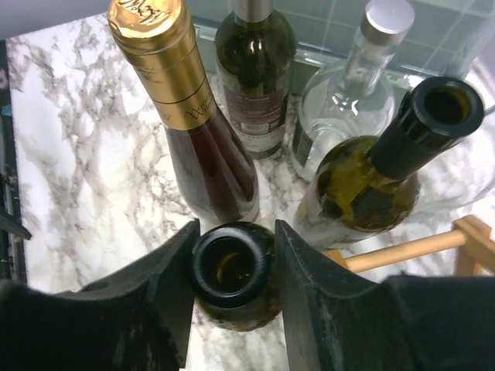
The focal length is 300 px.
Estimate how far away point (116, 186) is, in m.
0.429
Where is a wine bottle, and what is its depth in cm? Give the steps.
Position in the image: (363, 189)
Opposite edges: (361, 136), (417, 193)
Size in the image = sqrt((417 - 361)**2 + (193 - 136)**2) = 80 px
Physical size ~ 5.3 cm
Depth = focal length * physical size / size in the image = 300 * 5.3 / 80 = 19.9 cm
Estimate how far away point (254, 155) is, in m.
0.413
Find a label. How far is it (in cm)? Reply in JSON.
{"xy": [257, 116], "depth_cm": 31.2}
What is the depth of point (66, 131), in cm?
45.8
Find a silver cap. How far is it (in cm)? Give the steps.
Position in the image: (387, 19)
Opposite edges: (360, 23), (412, 23)
Size in the image = 412 - 360 = 52 px
Physical size ~ 3.3 cm
Depth = focal length * physical size / size in the image = 300 * 3.3 / 52 = 19.0 cm
